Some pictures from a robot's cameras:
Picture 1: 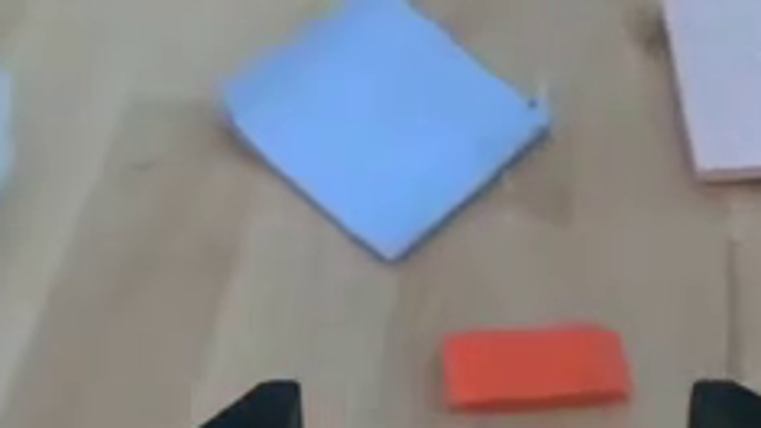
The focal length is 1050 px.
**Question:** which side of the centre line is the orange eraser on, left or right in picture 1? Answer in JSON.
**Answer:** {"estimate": "right"}

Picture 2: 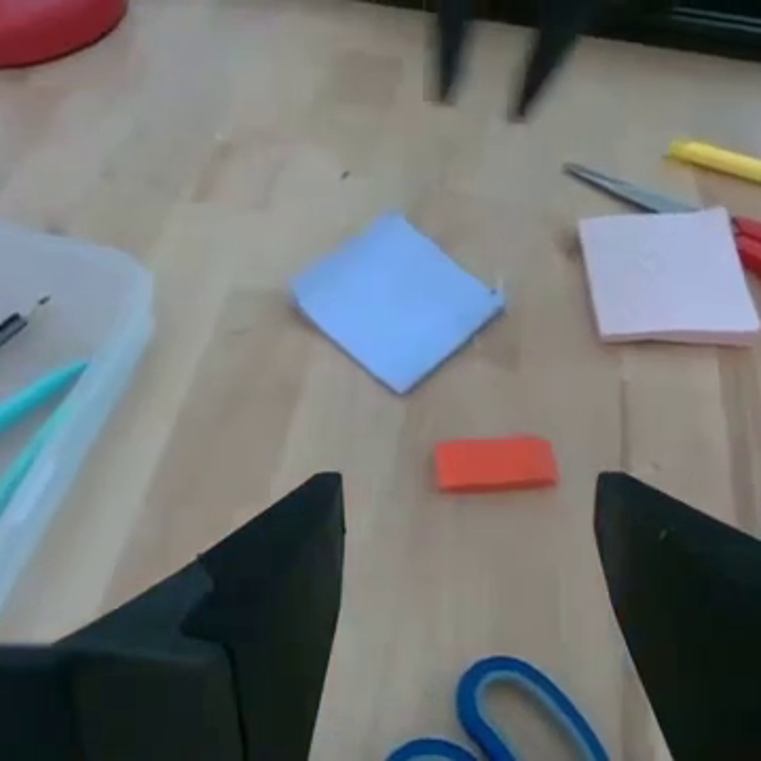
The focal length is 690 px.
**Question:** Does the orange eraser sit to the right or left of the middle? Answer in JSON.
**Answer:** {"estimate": "right"}

